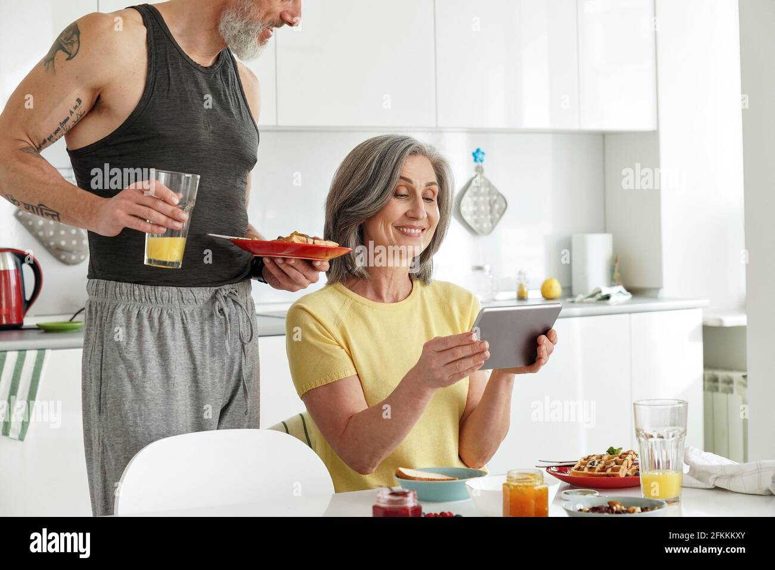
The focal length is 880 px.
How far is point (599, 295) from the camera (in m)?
3.432
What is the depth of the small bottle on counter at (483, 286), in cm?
360.4
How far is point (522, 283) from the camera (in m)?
3.613
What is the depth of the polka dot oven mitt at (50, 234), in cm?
293.4
